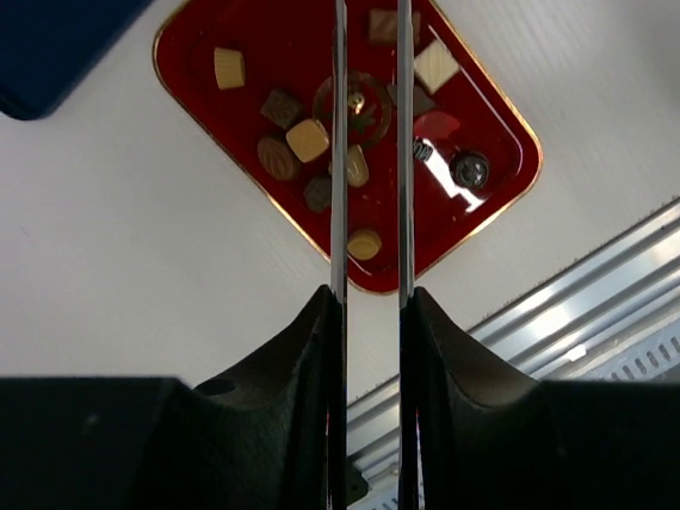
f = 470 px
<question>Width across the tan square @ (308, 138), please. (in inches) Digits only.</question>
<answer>1.0</answer>
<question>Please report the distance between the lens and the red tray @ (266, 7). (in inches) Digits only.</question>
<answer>12.1</answer>
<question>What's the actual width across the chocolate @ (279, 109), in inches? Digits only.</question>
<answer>0.9</answer>
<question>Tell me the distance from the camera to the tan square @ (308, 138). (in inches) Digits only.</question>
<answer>12.7</answer>
